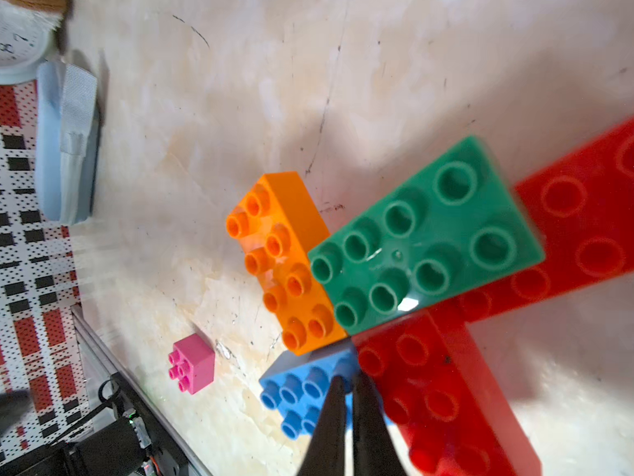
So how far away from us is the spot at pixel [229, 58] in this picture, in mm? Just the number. 171
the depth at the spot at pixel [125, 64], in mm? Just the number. 258
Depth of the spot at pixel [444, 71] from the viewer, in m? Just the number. 0.098
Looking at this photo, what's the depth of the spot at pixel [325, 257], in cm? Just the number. 8.9
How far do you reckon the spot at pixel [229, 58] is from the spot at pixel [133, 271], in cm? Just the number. 26.1
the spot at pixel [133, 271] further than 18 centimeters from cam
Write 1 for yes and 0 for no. 1
